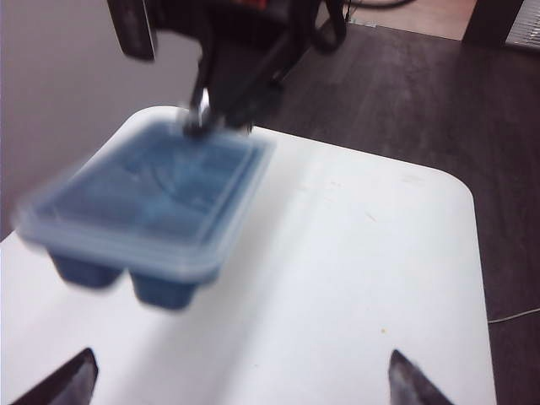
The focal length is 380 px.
Operator: How far are the tips of the gripper jaws from the tray @ (152, 211)? Give it in cm. Just the number.
Robot: 9.1
